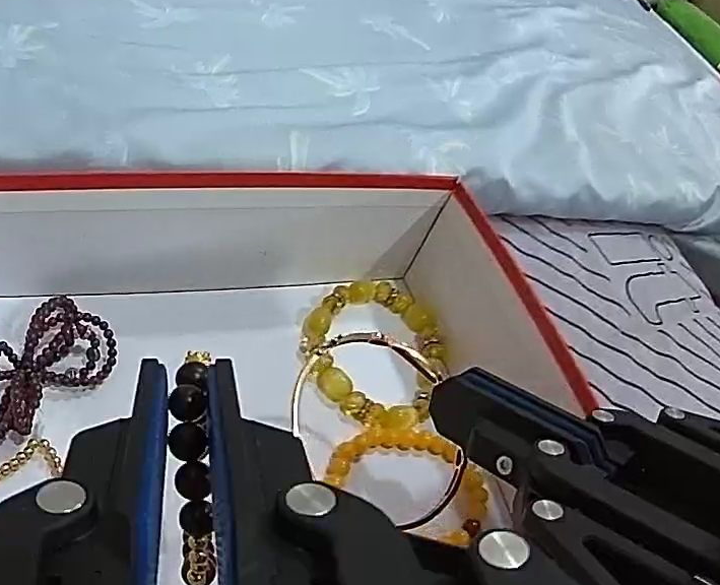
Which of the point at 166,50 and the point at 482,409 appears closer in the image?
the point at 482,409

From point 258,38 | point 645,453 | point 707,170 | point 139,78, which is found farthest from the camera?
point 707,170

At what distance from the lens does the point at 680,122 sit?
1.875ft

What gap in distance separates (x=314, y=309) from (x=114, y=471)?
7.57 inches

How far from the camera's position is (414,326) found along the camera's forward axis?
290mm

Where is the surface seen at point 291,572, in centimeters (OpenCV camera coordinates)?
(-0.7, 3.6, 7.4)

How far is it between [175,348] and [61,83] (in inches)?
5.58

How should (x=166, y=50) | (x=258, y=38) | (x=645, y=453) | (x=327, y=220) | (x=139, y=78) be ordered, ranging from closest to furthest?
(x=645, y=453) → (x=327, y=220) → (x=139, y=78) → (x=166, y=50) → (x=258, y=38)

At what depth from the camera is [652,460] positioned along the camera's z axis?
0.158m

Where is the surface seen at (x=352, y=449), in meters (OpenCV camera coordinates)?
(-0.001, 0.060, 0.235)

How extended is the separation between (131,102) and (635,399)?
0.303 meters

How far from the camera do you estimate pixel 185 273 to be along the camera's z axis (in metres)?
0.246

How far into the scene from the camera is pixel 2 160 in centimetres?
22.0

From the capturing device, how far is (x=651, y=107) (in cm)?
55.6

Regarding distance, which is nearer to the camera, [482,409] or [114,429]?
[114,429]

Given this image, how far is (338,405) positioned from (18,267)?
0.136m

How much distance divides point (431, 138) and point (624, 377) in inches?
6.67

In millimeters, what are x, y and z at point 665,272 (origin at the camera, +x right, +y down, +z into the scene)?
(225, -7, 416)

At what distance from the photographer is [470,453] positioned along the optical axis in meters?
0.167

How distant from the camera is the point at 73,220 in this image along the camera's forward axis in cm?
20.3

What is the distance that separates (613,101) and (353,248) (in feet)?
1.178

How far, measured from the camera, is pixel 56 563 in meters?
0.067
